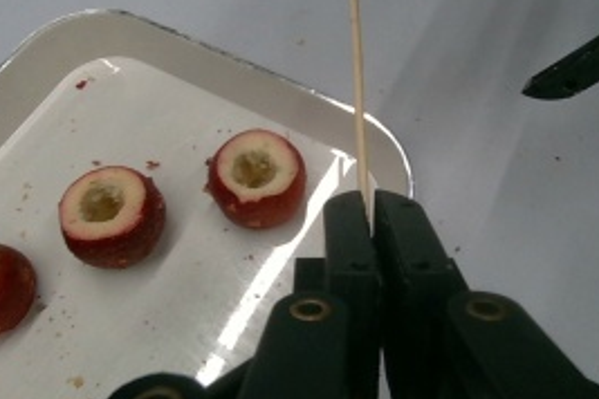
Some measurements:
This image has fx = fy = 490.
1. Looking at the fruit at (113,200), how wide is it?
about 3.0 cm
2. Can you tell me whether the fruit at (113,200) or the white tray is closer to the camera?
the fruit
